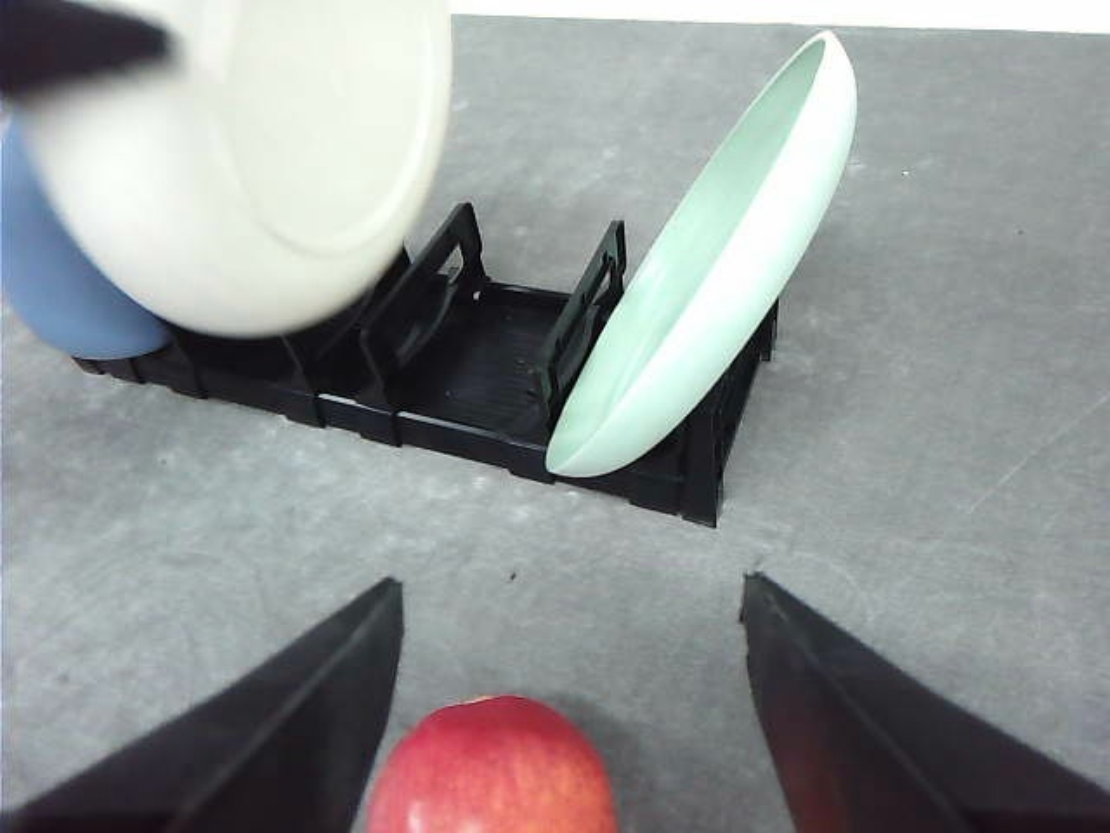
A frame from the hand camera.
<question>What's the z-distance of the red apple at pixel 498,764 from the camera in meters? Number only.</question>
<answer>0.230</answer>
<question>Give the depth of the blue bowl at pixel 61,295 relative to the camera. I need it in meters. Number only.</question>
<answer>0.371</answer>
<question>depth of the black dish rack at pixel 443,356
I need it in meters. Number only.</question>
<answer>0.447</answer>
